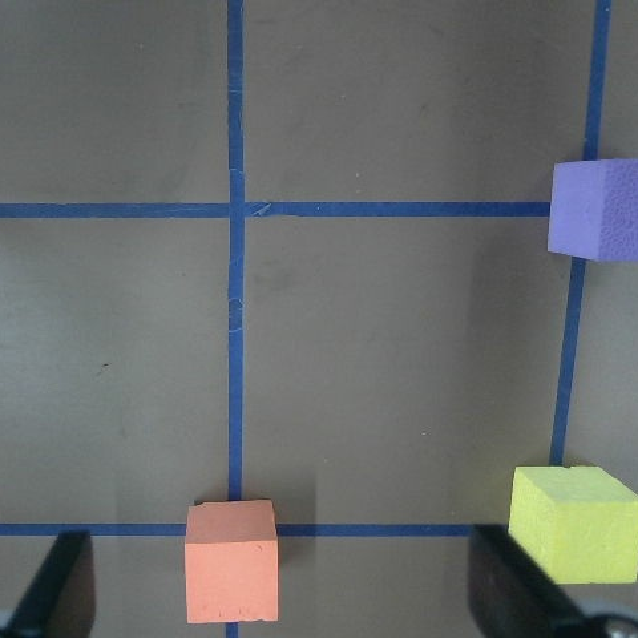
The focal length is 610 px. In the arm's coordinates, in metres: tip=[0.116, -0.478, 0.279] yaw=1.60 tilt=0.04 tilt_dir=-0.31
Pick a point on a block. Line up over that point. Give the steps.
Block: at (230, 541)
Where the gripper would land: (255, 348)
Error right in the image ≈ -0.017 m
Error up in the image ≈ -0.120 m
Image right, in the arm's axes = (cos(yaw), sin(yaw)) = (cos(1.60), sin(1.60)) = (-0.029, 1.000)
Image up, in the arm's axes = (-sin(yaw), cos(yaw)) = (-1.000, -0.029)
Move = error right × image right + error up × image up = -0.017 × (-0.029, 1.000) + (-0.120) × (-1.000, -0.029) = (0.120, -0.014) m
New position = tip + move = (0.116, -0.478) + (0.120, -0.014) = (0.236, -0.492) m
Distance to move = √(0.120² + (-0.014)²) = 0.121 m
Lined up already (within 0.02 m)? 0.121 ≥ 0.02, so no
